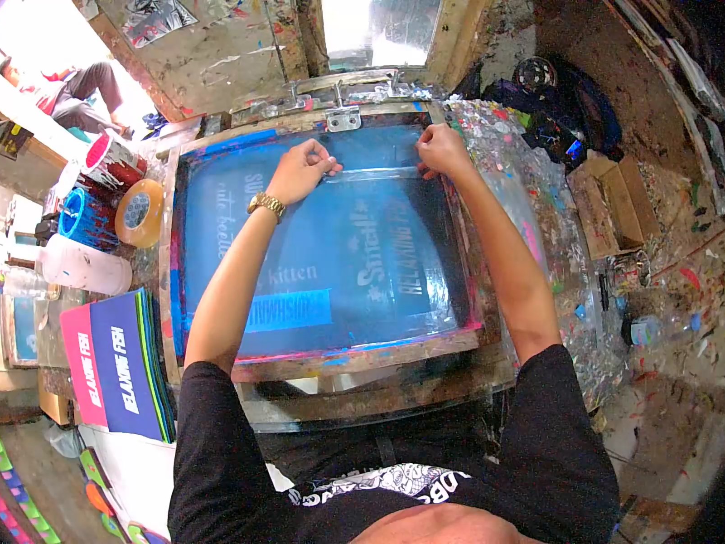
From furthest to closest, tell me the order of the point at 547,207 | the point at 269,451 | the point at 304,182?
the point at 547,207 → the point at 269,451 → the point at 304,182

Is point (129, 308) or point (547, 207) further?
point (547, 207)

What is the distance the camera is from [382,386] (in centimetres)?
43.4

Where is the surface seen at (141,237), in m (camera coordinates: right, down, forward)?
(-0.414, -0.065, 0.399)

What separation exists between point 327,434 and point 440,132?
526 mm

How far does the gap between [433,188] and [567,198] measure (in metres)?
0.33

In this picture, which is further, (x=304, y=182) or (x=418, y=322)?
(x=418, y=322)

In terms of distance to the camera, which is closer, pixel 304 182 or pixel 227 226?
pixel 304 182

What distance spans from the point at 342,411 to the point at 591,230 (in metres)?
0.61

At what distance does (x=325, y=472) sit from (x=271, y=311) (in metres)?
0.31

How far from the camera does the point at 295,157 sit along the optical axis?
38.1 cm

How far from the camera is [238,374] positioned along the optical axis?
14.79 inches

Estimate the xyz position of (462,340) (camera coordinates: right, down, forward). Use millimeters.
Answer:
(151, 102, 393)

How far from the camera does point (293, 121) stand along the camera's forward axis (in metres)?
0.45

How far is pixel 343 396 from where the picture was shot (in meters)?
0.43

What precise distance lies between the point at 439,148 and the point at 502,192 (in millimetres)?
205

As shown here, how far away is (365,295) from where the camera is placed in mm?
446

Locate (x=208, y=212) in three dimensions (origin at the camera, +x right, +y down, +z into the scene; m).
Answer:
(-0.289, -0.112, 0.459)

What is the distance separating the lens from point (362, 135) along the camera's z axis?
1.562ft

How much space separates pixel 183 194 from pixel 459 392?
0.64 m

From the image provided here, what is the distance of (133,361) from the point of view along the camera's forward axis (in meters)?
0.37

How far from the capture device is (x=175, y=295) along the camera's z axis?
1.315 feet

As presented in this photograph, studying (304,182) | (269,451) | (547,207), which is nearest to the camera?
(304,182)
